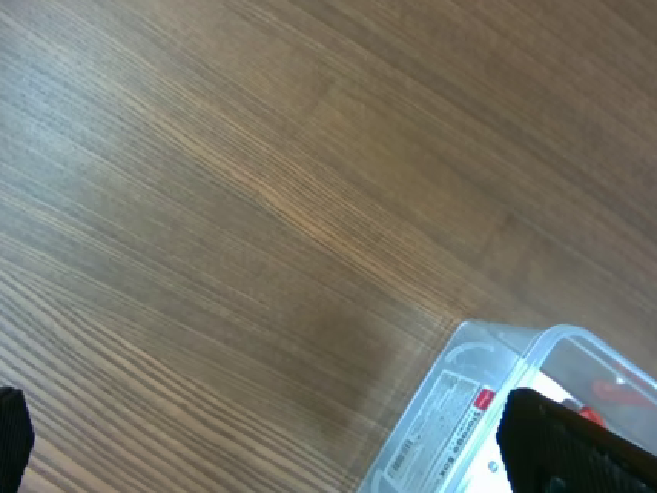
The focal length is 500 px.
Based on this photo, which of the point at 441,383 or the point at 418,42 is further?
the point at 418,42

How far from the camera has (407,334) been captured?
0.363 m

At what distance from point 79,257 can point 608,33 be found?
0.428 meters

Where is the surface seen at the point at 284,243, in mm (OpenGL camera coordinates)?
(-30, 2, -335)

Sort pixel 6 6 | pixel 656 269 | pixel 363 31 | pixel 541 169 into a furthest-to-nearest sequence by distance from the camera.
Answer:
pixel 656 269
pixel 541 169
pixel 363 31
pixel 6 6

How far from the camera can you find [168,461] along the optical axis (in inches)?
12.37

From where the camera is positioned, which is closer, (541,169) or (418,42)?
(418,42)

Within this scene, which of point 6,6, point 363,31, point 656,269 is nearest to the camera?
point 6,6

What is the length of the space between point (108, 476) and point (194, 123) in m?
0.233

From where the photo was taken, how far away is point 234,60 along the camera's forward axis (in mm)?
324

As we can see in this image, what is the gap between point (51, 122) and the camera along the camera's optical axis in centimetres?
29.0

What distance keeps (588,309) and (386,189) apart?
0.188m

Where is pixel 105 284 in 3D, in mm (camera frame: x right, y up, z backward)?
(-141, -24, -301)

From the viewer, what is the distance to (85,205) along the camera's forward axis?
0.973ft

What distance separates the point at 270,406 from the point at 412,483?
0.324ft

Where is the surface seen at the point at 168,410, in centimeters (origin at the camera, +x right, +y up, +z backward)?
(-10.4, -10.6, -31.4)

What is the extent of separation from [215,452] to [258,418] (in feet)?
0.116

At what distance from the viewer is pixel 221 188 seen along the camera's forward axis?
32.2 cm

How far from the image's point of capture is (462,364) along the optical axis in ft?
1.082

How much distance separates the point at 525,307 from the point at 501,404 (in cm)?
13.5

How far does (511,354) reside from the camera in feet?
0.959

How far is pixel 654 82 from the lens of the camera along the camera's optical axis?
425 mm
